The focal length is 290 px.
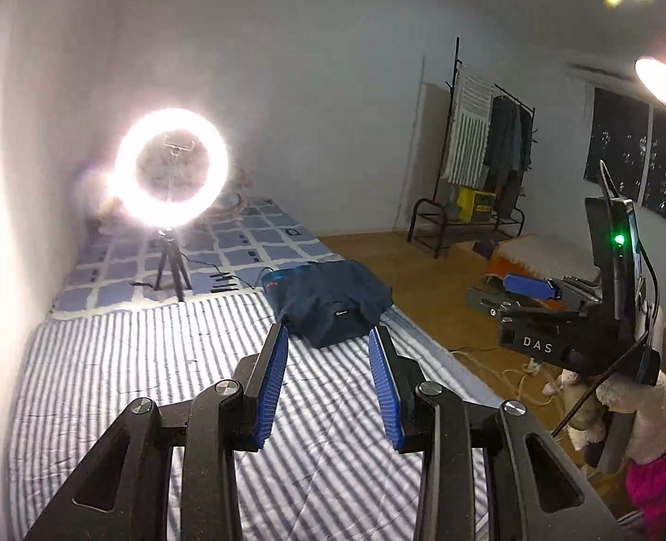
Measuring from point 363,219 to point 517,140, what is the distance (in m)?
1.70

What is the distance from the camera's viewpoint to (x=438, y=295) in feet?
5.59

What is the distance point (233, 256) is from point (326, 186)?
1.33 metres

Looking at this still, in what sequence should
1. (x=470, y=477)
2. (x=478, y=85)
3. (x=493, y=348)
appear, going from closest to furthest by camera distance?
(x=470, y=477) → (x=493, y=348) → (x=478, y=85)

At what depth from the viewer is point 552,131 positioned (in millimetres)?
2362

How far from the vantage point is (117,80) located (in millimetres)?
1060

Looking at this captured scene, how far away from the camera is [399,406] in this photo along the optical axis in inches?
2.92

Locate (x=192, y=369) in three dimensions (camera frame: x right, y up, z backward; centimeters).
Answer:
(-28.9, -20.9, -52.4)

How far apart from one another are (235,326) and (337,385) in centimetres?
29.5

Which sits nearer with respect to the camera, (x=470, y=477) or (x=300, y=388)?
(x=470, y=477)

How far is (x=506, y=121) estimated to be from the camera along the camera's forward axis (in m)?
2.07

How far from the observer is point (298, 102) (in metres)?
1.75

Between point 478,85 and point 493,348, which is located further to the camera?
point 478,85

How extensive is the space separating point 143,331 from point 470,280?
2024 millimetres

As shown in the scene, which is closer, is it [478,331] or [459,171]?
[478,331]

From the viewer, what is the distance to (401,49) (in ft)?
6.18

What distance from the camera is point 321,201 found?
2.21 metres

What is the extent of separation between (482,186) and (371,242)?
4.083ft

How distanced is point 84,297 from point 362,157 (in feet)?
6.97

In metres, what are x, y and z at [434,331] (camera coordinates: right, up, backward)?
(0.509, -0.306, -1.370)

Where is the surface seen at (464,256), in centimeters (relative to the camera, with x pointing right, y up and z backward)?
(103.3, 10.3, -209.9)

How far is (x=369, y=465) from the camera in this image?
395 millimetres

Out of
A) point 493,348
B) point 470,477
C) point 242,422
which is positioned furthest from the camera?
point 493,348
